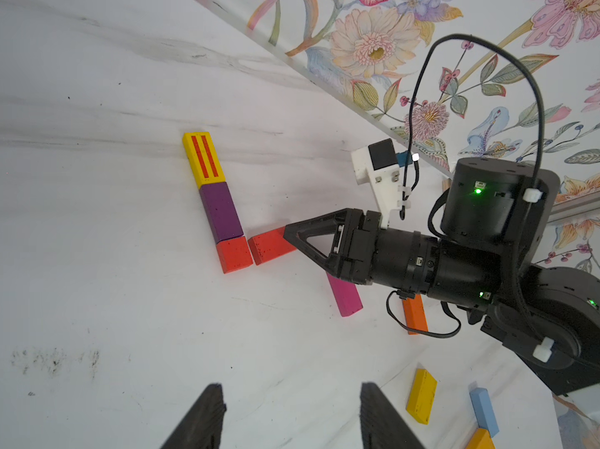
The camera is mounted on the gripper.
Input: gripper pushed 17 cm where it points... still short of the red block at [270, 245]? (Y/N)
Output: Y
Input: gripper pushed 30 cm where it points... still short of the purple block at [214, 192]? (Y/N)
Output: N
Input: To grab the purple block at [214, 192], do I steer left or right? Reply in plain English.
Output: From the hand's current position, the purple block at [214, 192] is to the left.
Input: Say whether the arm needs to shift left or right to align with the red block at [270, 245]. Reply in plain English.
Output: With respect to the fingers, the red block at [270, 245] is located on the left.
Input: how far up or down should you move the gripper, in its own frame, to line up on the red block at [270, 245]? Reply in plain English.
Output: The TCP, moving up or down in the gripper frame to center on the red block at [270, 245], needs to go 5.8 cm down.
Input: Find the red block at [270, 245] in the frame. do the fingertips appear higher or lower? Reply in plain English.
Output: The fingertips are lower in the frame.
